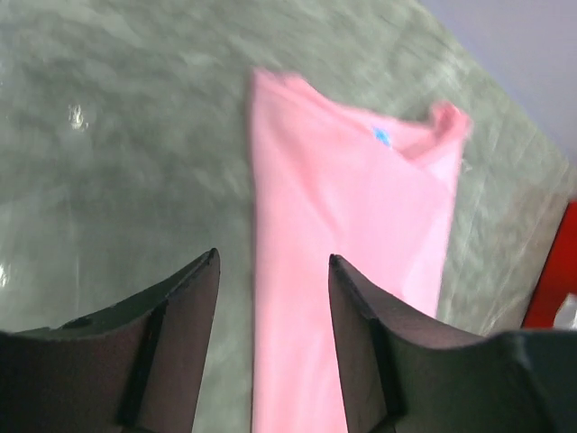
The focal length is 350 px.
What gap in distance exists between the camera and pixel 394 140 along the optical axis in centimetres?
31.5

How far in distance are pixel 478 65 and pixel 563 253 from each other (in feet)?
1.29

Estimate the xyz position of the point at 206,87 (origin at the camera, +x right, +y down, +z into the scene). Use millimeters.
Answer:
(-48, -79, 212)

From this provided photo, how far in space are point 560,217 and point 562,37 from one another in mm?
415

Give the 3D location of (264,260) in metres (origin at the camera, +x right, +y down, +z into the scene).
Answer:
(-0.017, 0.031, 0.263)

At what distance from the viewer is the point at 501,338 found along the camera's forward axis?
0.117ft

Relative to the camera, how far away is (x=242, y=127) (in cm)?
23.1

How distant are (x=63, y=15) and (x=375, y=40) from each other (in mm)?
211

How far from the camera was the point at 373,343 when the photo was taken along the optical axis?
7.4cm

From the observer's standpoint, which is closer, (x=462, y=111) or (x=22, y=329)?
(x=22, y=329)

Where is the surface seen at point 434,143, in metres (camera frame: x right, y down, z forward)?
(0.146, -0.074, 0.348)

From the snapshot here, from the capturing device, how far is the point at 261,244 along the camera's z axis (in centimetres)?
25.9

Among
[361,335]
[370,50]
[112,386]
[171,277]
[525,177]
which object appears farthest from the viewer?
[525,177]

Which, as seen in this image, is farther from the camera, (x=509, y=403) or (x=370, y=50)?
(x=370, y=50)

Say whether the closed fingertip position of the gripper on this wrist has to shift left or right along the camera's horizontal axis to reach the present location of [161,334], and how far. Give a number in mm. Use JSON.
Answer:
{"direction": "left", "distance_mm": 24}

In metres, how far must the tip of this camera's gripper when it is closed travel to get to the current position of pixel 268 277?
0.12

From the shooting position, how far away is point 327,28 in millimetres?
248

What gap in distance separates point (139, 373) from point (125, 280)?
0.512 feet

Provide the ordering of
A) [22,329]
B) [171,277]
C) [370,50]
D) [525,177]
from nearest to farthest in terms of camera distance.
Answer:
1. [171,277]
2. [22,329]
3. [370,50]
4. [525,177]

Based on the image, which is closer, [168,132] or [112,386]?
[112,386]

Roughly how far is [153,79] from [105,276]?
116mm

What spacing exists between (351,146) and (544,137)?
36.4 centimetres

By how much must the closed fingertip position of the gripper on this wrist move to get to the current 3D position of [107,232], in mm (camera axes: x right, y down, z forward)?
(-97, -10, 52)

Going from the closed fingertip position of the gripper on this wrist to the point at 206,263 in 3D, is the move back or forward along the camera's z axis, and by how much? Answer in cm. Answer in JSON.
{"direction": "back", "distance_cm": 2.3}

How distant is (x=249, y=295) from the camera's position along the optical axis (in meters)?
0.27

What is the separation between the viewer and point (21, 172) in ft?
0.56

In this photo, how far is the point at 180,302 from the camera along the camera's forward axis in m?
0.10
